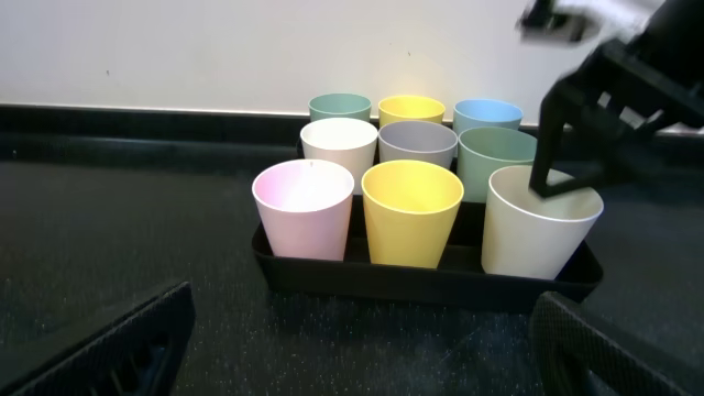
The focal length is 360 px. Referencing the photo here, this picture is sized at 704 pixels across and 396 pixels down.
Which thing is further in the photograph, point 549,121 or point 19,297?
point 19,297

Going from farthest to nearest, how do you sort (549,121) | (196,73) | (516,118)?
(196,73) → (516,118) → (549,121)

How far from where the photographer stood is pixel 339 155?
354 millimetres

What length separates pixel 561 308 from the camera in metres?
0.08

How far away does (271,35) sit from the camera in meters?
0.52

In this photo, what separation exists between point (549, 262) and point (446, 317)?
93 millimetres

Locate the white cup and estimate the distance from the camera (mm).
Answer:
(539,224), 260 mm

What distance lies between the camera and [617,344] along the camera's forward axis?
0.07 metres

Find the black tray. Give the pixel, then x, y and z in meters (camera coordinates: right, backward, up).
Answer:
(429,285), at (0.068, -0.287, -0.070)

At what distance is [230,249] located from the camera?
365mm

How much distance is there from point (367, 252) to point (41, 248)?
0.34 m

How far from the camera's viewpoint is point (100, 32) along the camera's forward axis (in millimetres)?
544

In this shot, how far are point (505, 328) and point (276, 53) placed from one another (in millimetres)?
471

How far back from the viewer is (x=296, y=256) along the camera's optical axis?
0.963 ft

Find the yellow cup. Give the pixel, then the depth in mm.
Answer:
(413, 215), 266 mm

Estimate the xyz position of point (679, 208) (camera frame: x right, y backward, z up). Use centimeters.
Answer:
(40.7, -43.1, -1.2)

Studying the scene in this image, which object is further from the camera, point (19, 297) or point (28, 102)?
point (28, 102)

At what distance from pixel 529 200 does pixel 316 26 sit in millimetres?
378

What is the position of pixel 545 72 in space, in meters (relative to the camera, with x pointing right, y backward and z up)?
(0.289, -0.512, 0.184)

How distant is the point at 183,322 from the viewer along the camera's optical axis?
0.10 meters

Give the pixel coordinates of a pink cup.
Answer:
(303, 209)
